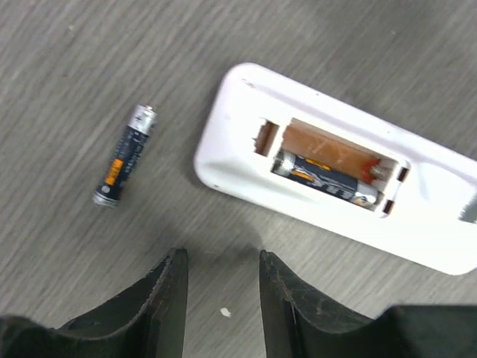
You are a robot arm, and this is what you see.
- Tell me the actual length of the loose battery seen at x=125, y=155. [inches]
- 1.7 in
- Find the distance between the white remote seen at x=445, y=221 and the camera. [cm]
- 14.7 cm
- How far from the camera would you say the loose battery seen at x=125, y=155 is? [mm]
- 134 mm
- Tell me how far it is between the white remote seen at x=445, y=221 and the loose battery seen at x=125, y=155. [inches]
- 5.3 in
